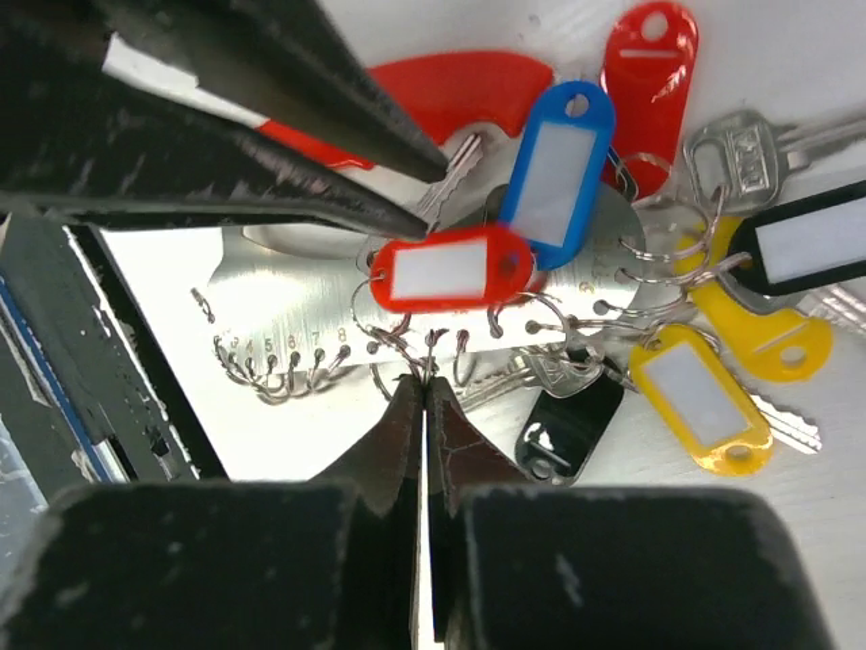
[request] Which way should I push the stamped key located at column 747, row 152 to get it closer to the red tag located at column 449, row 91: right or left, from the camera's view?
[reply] Left
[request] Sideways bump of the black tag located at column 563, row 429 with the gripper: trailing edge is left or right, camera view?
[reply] Left
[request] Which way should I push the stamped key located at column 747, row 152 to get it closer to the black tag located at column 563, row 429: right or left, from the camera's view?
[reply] Left
